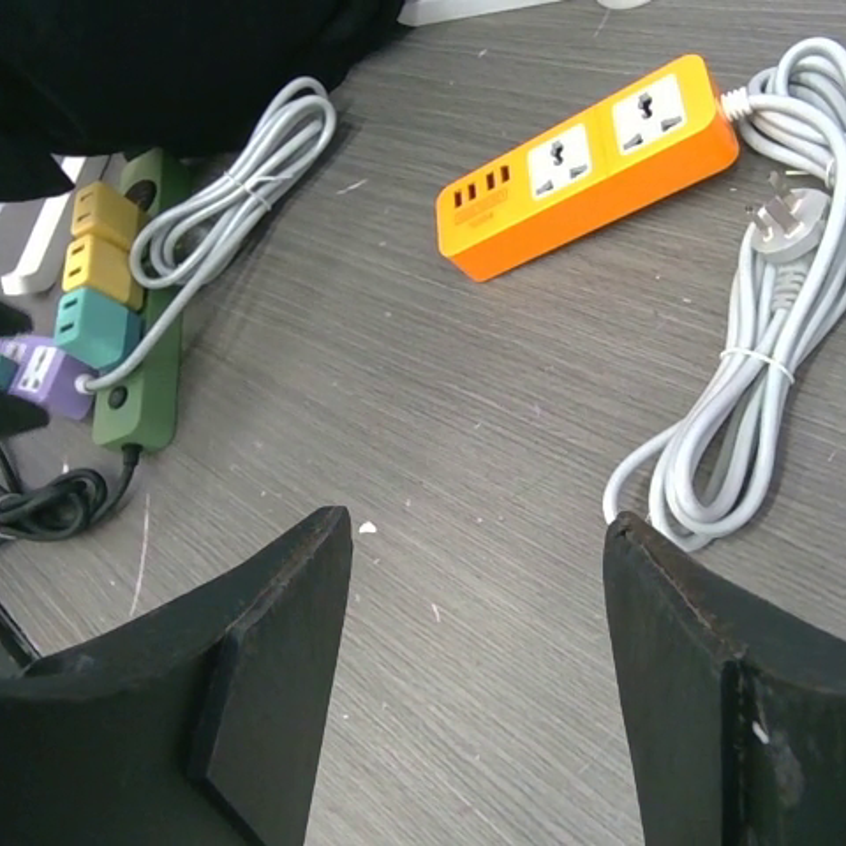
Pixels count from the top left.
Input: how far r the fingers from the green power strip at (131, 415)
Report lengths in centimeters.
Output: 41.3
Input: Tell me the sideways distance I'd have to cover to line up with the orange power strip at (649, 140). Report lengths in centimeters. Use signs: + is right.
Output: 8.0
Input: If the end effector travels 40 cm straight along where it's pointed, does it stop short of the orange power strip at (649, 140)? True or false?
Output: False.
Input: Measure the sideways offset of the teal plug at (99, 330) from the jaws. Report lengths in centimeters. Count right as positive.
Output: -24.1
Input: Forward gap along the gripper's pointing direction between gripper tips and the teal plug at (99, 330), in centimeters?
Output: 27.5
